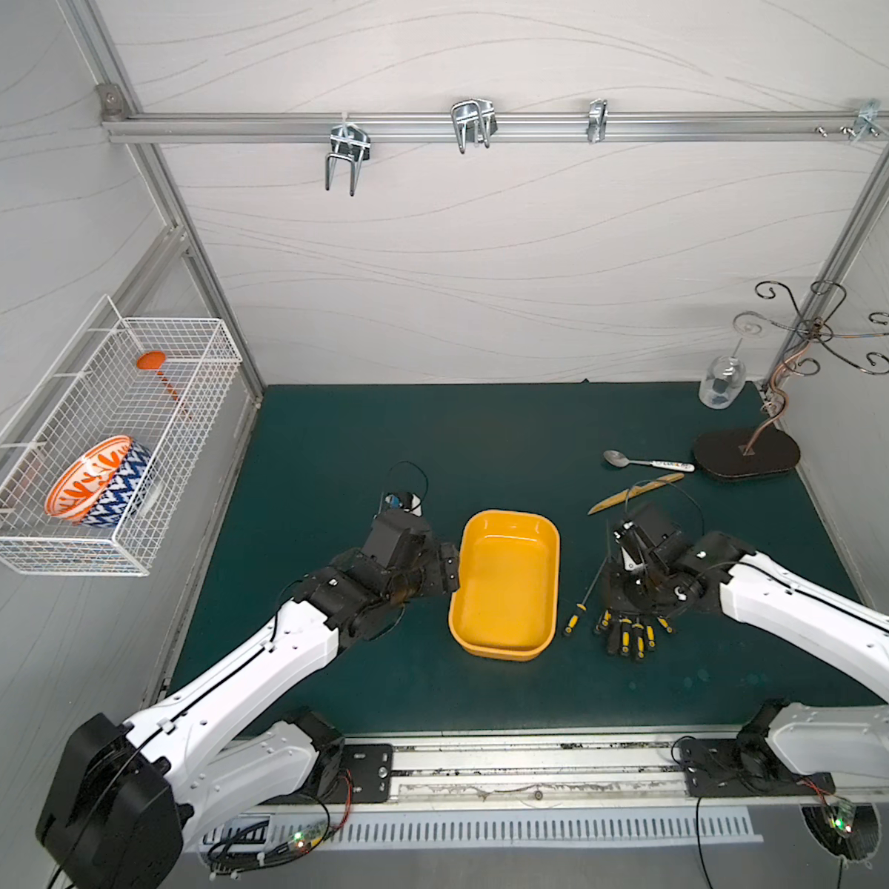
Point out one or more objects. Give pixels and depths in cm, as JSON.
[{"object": "spoon with white cartoon handle", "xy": [610, 456], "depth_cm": 109.5}]
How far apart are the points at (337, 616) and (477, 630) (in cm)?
38.3
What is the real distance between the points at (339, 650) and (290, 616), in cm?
6.2
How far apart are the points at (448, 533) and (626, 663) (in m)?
0.350
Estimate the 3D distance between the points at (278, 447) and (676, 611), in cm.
82.3
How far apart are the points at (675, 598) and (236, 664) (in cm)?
45.0
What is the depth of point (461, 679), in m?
0.838
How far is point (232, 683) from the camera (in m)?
0.474
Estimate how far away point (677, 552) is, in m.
0.652
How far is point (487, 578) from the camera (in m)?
0.934
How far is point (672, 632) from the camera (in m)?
0.871
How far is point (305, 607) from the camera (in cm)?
55.1
